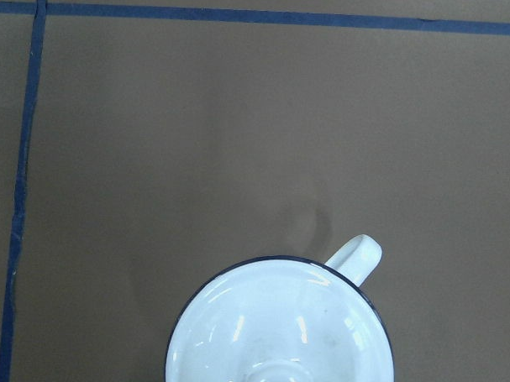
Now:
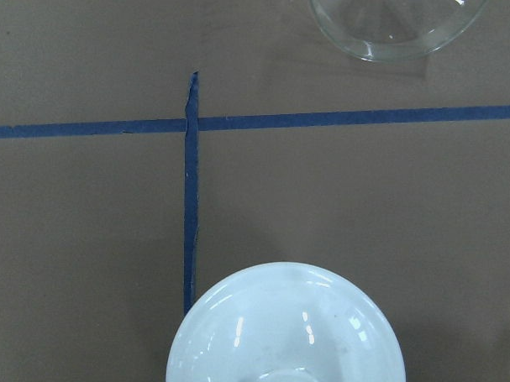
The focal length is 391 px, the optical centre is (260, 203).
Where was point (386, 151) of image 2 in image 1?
[208, 46]
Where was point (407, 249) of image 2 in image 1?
[213, 132]
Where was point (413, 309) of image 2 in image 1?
[211, 182]
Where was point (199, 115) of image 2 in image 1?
[49, 1]
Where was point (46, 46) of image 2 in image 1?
out of view
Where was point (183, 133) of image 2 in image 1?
[32, 16]
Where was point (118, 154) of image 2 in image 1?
out of view
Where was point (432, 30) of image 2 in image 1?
out of view
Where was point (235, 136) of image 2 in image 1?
[77, 22]
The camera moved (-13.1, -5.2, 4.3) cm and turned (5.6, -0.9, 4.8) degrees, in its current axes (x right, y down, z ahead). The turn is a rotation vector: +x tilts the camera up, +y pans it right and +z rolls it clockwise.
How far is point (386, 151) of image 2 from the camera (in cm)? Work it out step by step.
Same point in image 1: (208, 46)
Lens distortion: small
With the camera's turn undone = (208, 46) rotated by (-5.6, 0.9, -4.8) degrees = (205, 93)
Shift in x = 205 - 386 = -181 px
Pixels from centre = 205 - 260 = -55 px
Depth = (focal length · move right - pixels from centre · move ahead) / shift = (391 · (-13.1) - (-55) · 4.3) / (-181) = (-5122.1 - (-236.5)) / (-181) = -4885.6 / (-181) = 27.0 cm
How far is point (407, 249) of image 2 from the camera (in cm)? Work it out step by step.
Same point in image 1: (213, 132)
Lens distortion: small
With the camera's turn undone = (213, 132) rotated by (-5.6, 0.9, -4.8) degrees = (216, 175)
Shift in x = 216 - 407 = -191 px
Pixels from centre = 216 - 260 = -44 px
Depth = (focal length · move right - pixels from centre · move ahead) / shift = (391 · (-13.1) - (-44) · 4.3) / (-191) = (-5122.1 - (-189.2)) / (-191) = -4932.9 / (-191) = 25.8 cm
